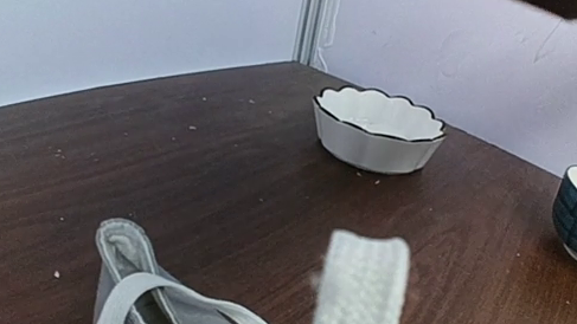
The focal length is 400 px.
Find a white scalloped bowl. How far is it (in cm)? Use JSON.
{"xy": [354, 127], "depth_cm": 35.2}
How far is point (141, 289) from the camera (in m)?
0.12
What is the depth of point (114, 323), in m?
0.11
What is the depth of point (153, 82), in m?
0.49
